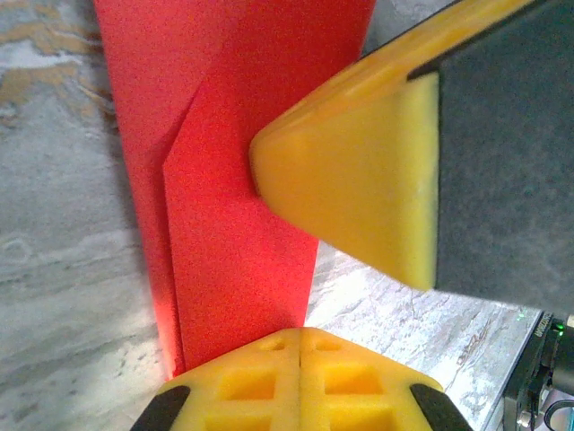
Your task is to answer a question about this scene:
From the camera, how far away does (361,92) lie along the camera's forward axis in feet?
0.188

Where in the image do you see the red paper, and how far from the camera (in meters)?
(242,180), 0.072 meters

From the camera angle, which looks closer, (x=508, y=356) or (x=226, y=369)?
(x=226, y=369)

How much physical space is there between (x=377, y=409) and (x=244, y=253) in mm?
39

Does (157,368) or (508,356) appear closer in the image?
(157,368)

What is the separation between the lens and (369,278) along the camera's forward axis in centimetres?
11.9

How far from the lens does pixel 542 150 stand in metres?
0.048

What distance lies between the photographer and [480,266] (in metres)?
0.057

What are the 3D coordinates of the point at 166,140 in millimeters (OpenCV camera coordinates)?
(-22, -13, 61)

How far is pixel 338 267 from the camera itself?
10.6cm

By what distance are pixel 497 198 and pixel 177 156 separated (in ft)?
0.172

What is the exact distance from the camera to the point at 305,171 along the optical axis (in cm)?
6.4

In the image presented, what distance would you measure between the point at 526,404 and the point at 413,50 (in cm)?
36.8

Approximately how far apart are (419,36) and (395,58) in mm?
11

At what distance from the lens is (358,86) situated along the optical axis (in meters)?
0.061

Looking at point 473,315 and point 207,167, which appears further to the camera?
point 473,315

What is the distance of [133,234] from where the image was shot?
6.3cm

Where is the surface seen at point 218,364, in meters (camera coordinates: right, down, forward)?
(-0.015, 0.030, 0.072)
